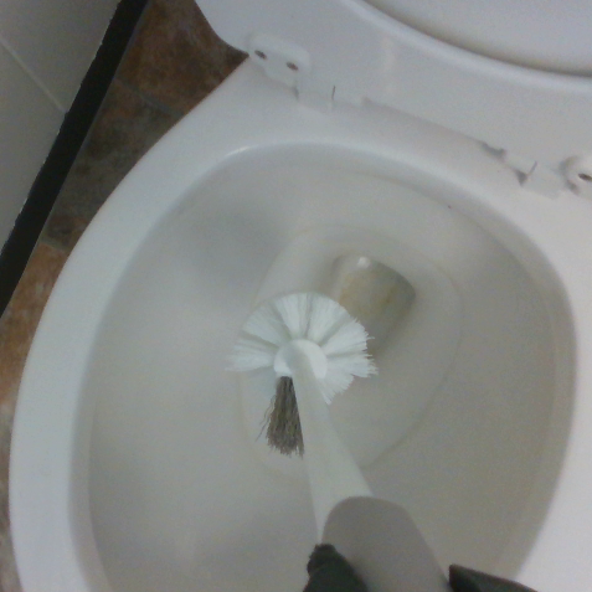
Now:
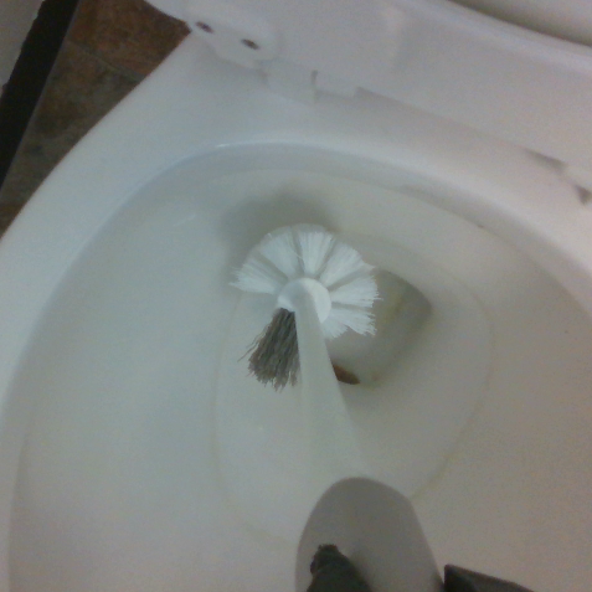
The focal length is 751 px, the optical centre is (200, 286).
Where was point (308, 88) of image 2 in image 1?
[329, 100]
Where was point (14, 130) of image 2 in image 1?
[67, 154]
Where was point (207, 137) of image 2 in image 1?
[252, 138]
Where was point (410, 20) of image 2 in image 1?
[401, 47]
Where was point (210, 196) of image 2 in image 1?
[249, 188]
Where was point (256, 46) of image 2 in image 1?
[296, 68]
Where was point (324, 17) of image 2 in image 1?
[343, 46]
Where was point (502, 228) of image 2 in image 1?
[471, 207]
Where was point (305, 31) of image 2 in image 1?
[330, 56]
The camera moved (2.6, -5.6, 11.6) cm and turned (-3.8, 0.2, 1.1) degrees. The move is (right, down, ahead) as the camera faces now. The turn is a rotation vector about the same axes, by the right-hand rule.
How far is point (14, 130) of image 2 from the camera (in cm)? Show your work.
Match in image 1: (67, 154)
Lens distortion: small
With the camera's turn undone = (67, 154) rotated by (3.8, -0.2, -1.1) degrees = (59, 105)
Parallax in x = 59 − 14 = 45 px
Pixels from centre = 59 − 200 = -141 px
Depth = (focal length × move right − pixels from centre × move ahead) ÷ parallax = (751 × 2.6 − (-141) × 11.6) ÷ 45 = (1952.6 − (-1635.6)) ÷ 45 = 3588.2 ÷ 45 = 79.7 cm
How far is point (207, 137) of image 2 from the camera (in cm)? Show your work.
Match in image 1: (252, 138)
Lens distortion: small
With the camera's turn undone = (252, 138) rotated by (3.8, -0.2, -1.1) degrees = (247, 85)
Parallax in y = 85 − 137 = -52 px
Pixels from centre = 85 − 286 = -201 px
Depth = (focal length × move down − pixels from centre × move ahead) ÷ parallax = (751 × (-5.6) − (-201) × 11.6) ÷ (-52) = (-4205.6 − (-2331.6)) ÷ (-52) = -1874 ÷ (-52) = 36.0 cm
